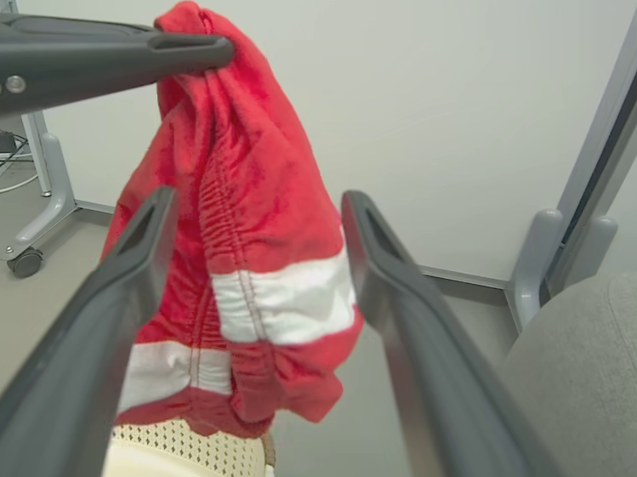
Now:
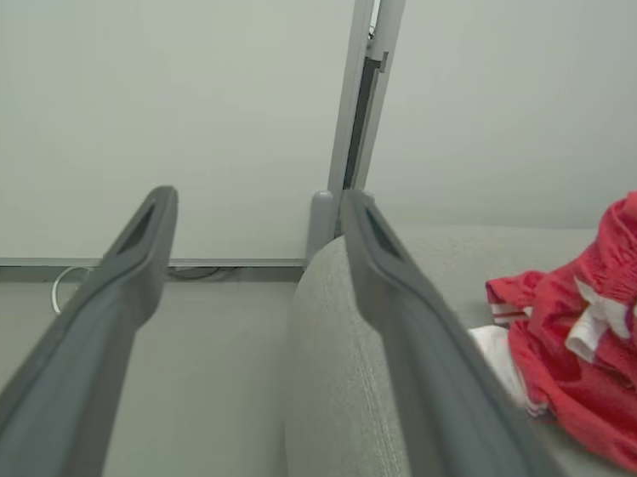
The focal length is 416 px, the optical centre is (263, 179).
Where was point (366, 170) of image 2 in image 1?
[612, 195]
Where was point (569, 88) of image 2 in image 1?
out of view
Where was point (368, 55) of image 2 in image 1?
out of view
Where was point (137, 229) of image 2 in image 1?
on the gripper
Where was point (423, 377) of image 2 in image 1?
on the gripper
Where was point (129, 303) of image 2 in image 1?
on the gripper
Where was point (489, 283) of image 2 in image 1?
out of view
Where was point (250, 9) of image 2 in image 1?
out of view
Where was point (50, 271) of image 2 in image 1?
hidden
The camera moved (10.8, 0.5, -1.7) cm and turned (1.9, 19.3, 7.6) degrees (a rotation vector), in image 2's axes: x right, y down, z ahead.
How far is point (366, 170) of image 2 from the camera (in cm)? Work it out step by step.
Same point in image 1: (612, 195)
Lens distortion: too large to triangulate
Depth by eye ≈ 76.7 cm
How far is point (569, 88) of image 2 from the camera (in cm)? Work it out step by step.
Same point in image 1: out of view, so can't triangulate
Depth by eye ≈ 70.1 cm
